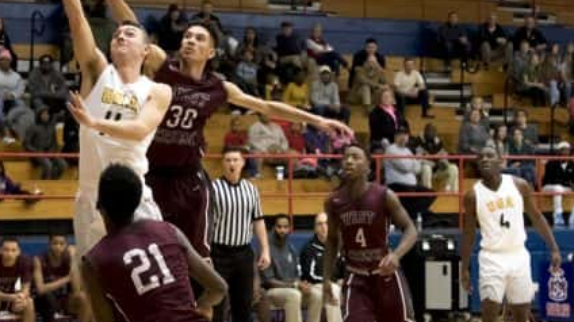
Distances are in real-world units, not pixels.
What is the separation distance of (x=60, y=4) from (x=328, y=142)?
5031mm

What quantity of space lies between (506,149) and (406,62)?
2447mm

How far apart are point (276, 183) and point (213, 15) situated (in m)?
4.22

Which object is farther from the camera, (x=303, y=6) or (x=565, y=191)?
(x=303, y=6)

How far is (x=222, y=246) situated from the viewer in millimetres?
14116

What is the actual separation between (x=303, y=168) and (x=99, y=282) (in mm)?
14116

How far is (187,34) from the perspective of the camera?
8.51 metres

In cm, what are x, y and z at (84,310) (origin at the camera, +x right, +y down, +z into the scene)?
(-216, 160, 1533)

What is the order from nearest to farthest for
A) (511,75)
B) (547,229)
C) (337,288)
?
(547,229), (337,288), (511,75)

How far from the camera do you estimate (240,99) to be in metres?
8.81

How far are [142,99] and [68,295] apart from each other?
8495mm

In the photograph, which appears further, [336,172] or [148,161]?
[336,172]

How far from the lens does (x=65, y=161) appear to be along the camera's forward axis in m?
18.9

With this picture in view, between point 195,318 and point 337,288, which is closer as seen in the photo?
point 195,318

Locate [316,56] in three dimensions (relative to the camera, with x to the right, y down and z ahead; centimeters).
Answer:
(48, -173, 2374)

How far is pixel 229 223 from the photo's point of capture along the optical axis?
1415cm

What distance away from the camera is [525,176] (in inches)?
866

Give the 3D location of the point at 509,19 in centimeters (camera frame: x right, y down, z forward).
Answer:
(448, -285, 2912)

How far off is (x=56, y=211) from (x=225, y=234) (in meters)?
4.44

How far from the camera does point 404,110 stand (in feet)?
76.4

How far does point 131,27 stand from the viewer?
7665 millimetres

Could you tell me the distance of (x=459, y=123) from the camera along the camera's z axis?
24475 millimetres

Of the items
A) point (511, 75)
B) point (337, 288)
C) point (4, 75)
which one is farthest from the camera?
point (511, 75)
